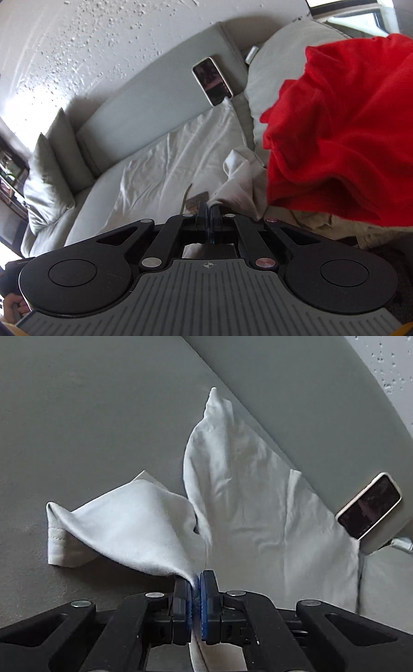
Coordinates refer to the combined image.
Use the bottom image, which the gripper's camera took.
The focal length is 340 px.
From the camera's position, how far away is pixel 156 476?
332mm

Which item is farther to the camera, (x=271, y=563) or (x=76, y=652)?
(x=271, y=563)

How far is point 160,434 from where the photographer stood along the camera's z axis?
1.226 ft

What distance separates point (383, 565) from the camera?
652mm

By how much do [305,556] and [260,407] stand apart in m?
0.323

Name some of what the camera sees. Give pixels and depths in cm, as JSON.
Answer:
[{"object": "white garment", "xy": [242, 496], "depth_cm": 43.5}, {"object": "phone", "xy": [370, 506], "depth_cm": 66.8}]

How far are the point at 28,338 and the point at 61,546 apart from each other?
23.7cm

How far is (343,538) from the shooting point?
0.627 meters

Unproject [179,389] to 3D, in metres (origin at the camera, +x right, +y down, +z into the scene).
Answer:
(-0.038, -0.162, 0.462)

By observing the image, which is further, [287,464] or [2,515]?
[287,464]

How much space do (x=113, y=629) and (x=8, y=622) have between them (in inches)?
5.51

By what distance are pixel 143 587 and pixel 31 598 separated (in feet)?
0.252

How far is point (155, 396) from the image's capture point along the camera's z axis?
409mm

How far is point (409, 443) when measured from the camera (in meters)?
0.651

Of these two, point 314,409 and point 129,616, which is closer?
point 129,616

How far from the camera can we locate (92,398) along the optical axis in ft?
1.053

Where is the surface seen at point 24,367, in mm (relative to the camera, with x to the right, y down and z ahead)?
(-169, -125, 265)

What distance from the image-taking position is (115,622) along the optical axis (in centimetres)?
8.2
